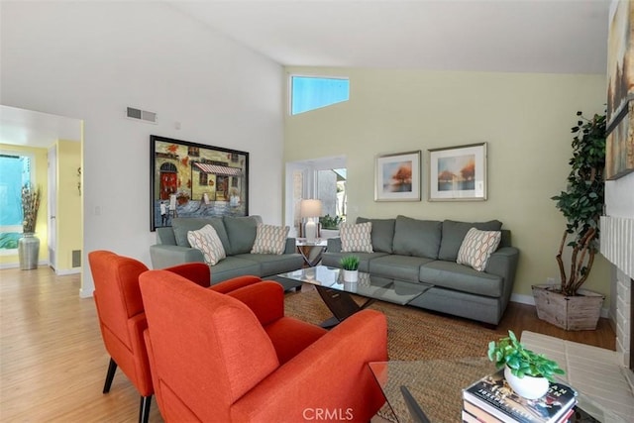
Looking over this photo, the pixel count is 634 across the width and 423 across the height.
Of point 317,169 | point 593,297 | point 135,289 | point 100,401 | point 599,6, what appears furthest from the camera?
point 317,169

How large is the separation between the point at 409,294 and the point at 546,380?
1447mm

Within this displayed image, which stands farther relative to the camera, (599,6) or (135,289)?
(599,6)

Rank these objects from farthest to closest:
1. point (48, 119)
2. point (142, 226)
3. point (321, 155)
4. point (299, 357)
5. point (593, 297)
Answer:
point (321, 155) → point (142, 226) → point (48, 119) → point (593, 297) → point (299, 357)

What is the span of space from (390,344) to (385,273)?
1.10 m

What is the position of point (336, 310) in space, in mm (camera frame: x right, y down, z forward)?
(176, 902, 2633)

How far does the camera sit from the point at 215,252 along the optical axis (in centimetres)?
338

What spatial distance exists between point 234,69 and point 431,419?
5.53m

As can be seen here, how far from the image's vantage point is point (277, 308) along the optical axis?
1.79 meters

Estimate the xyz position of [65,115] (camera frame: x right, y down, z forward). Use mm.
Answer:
(-2905, -1112, 3344)

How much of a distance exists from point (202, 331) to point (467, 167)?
3.89 m

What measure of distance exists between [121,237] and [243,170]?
2.20m

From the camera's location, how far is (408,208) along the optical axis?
4.38 metres

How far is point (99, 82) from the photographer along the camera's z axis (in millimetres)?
3576

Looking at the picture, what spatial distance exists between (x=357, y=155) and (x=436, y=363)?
389 cm

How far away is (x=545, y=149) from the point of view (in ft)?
10.9

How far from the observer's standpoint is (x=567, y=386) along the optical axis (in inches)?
35.6

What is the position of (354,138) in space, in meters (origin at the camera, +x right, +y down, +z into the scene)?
(0.64, -1.26, 4.98)

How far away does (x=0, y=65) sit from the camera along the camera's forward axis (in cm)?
293

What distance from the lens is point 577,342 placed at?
2443 mm

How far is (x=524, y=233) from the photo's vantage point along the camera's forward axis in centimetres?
344

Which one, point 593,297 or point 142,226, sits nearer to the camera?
point 593,297

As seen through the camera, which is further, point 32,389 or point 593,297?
point 593,297
